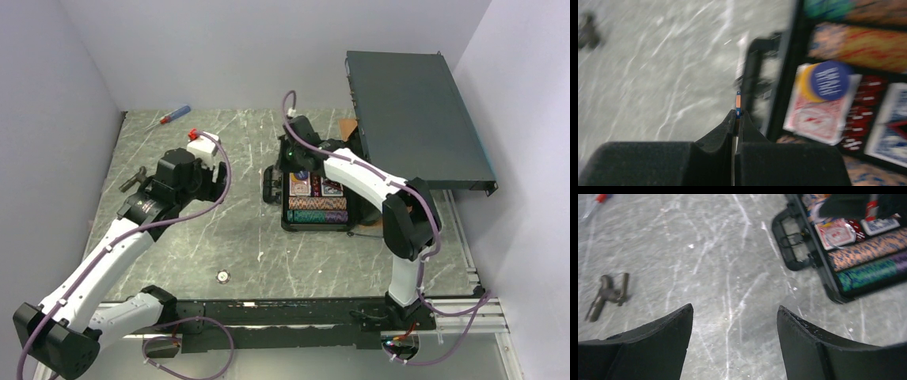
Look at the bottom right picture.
Find: distance between gripper tips and the case handle at (x=789, y=242). Answer in a sentence.
That's about 270mm.
Moving forward 430mm along where it's aimed, does the hand stay short of the red deck at (x=836, y=232)? Write 1 for yes and 0 for no.
0
In this wrist-cam shot, is the red deck at (x=836, y=232) on the left or the right side of the fingers? Answer in a sentence.
Pretty sure it's right.
